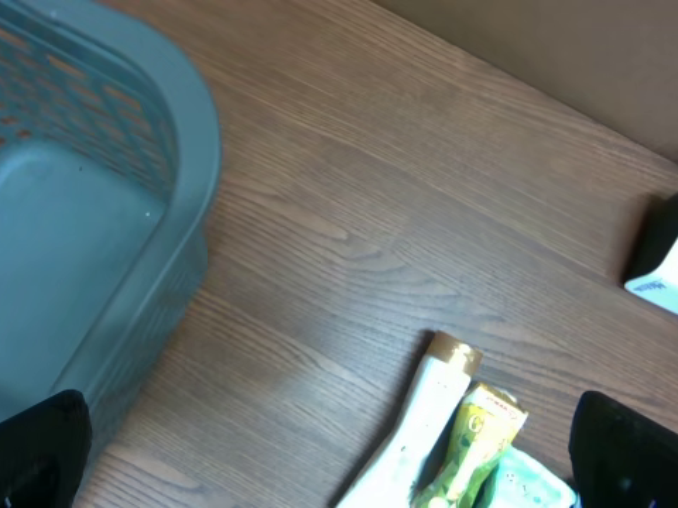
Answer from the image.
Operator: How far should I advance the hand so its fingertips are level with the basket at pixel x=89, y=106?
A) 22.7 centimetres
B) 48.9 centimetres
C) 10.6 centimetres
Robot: A) 22.7 centimetres
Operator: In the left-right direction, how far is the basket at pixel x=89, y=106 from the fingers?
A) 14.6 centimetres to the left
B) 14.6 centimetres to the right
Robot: A) 14.6 centimetres to the left
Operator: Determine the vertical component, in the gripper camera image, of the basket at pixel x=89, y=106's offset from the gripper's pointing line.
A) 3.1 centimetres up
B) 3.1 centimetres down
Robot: A) 3.1 centimetres up
